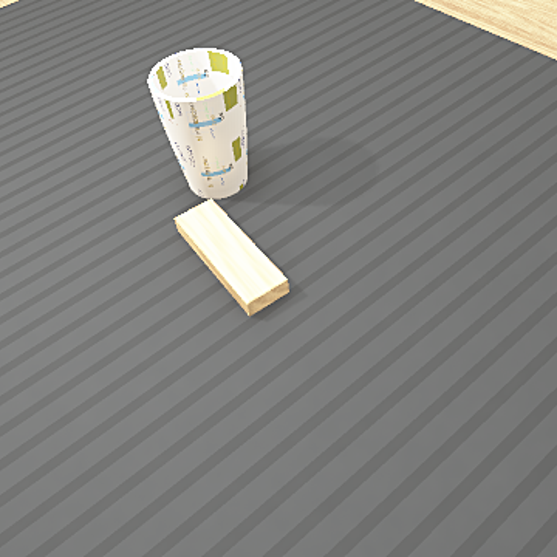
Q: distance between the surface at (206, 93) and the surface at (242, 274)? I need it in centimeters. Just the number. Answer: 16
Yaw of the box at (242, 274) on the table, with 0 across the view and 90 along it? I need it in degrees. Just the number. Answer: 55
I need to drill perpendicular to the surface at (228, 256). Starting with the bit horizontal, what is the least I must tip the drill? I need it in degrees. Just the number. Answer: 90
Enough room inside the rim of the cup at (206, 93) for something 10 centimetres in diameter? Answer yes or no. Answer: no
